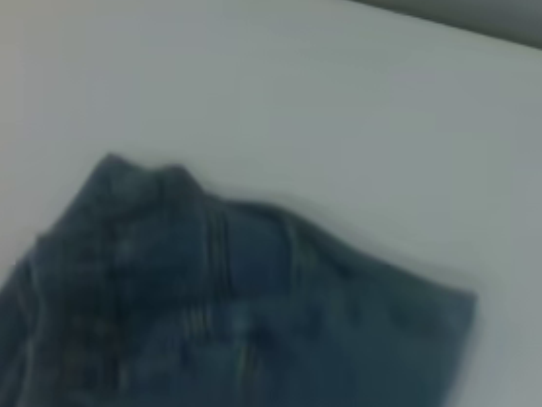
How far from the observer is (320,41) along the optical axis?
0.758 m

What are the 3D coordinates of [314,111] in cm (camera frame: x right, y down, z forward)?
(2.7, -5.7, 73.5)

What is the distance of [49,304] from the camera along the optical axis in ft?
2.189

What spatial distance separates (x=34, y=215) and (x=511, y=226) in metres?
0.289

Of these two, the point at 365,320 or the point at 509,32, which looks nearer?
the point at 365,320

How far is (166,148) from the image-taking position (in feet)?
2.437

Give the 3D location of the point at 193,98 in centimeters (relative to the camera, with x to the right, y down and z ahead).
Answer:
(-4.8, -6.6, 75.7)

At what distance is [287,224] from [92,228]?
114 mm

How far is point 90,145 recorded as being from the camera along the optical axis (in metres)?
0.756

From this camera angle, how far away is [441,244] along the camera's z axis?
67.6 cm

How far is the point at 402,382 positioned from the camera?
60.5 cm

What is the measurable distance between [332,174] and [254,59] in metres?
0.100

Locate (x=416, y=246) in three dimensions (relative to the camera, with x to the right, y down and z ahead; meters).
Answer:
(0.084, 0.025, 0.679)

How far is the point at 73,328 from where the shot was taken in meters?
0.658

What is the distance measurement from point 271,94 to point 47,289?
7.27 inches

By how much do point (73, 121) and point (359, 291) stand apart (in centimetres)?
23.6

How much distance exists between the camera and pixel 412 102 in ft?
2.377

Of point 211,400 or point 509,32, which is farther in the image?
point 509,32

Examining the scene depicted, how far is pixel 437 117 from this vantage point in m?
0.716

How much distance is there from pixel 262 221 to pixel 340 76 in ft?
0.405
